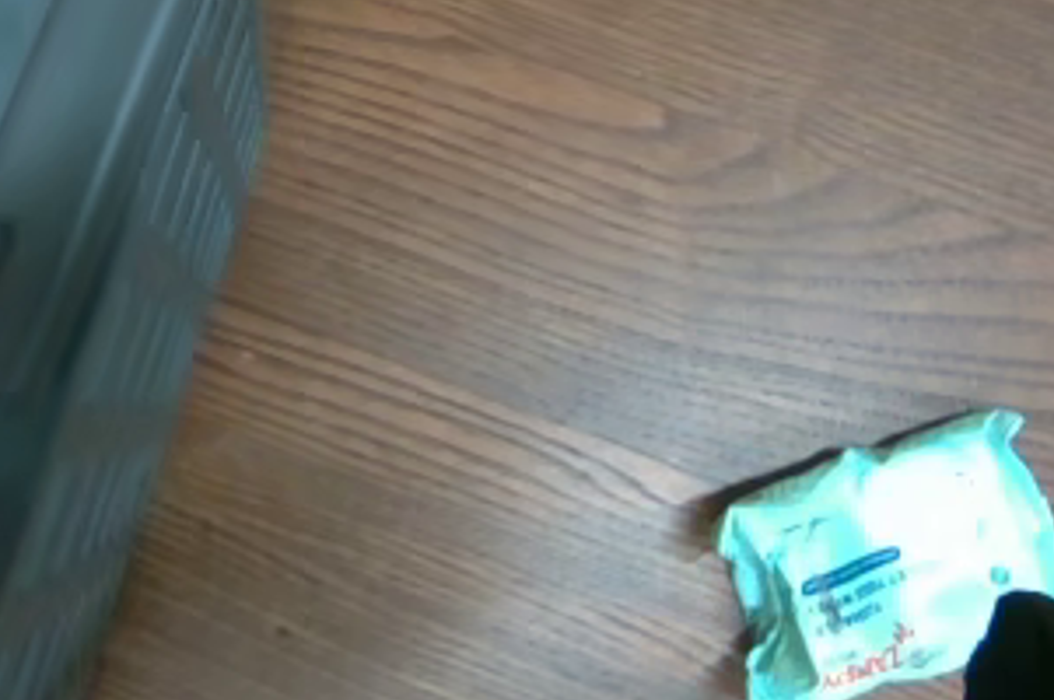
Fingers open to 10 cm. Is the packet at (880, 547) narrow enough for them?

yes

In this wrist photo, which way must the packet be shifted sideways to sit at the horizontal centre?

left

